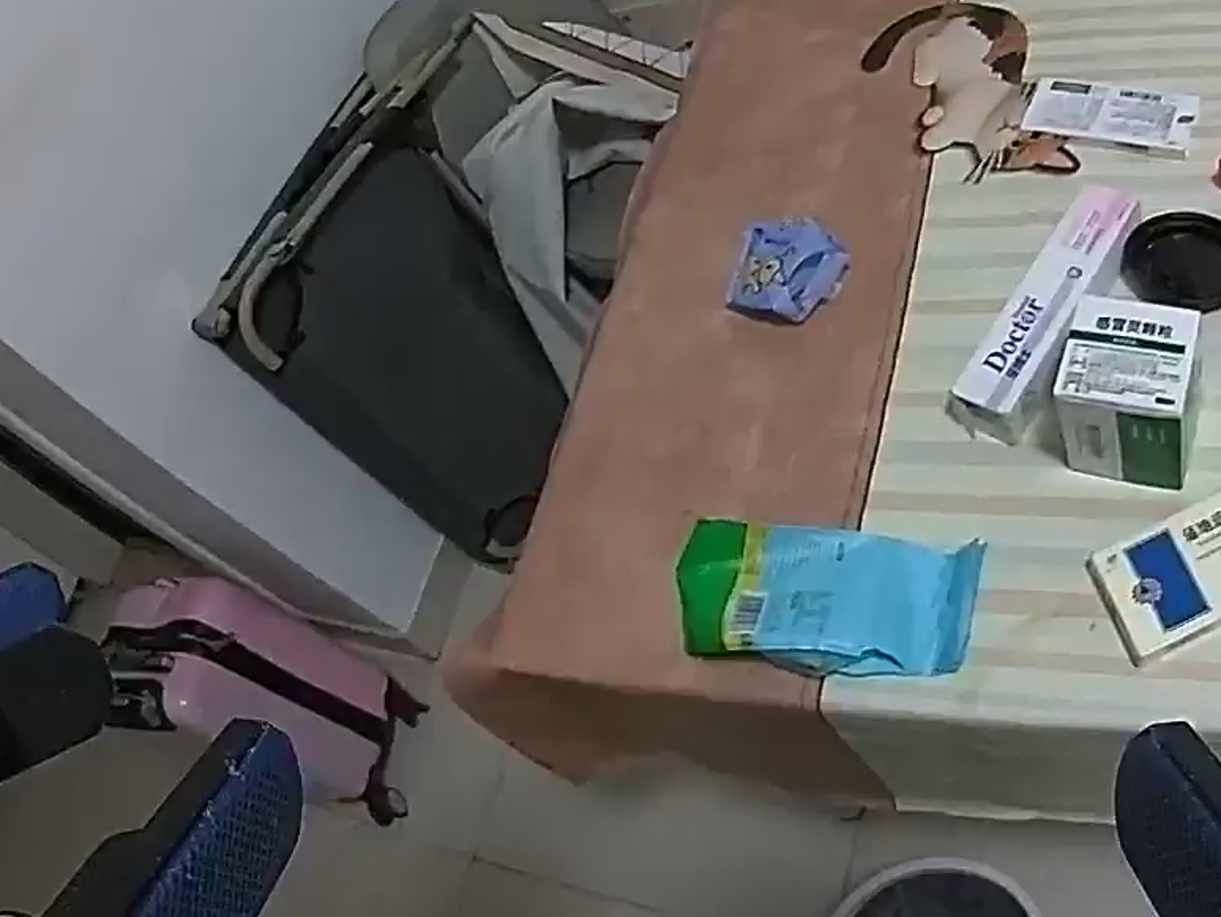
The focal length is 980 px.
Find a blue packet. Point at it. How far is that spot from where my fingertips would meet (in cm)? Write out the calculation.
Where the fingertips would meet: at (714, 719), depth ≈ 12.9 cm
Blue packet: at (799, 598), depth ≈ 57.2 cm
Forward = object depth - fingertip depth = 57.2 - 12.9 = 44.3 cm
Right of the fingertips ≈ 5.4 cm
Down from the fingertips ≈ 5.1 cm
Straight-line distance = sqrt(forward^2 + right^2 + down^2) = sqrt(44.3^2 + 5.4^2 + 5.1^2) = 44.9 cm
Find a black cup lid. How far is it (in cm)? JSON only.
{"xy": [1185, 256], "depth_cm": 62.2}
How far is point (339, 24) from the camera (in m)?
1.391
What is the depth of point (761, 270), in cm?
74.7
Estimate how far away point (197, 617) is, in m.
1.214
